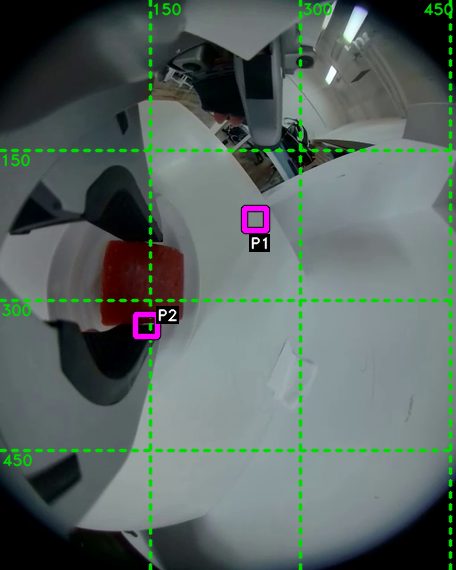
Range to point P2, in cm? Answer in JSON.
{"estimate_cm": 6.4}
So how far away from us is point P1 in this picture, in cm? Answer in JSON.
{"estimate_cm": 25.5}
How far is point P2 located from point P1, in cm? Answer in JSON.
{"estimate_cm": 26.5}
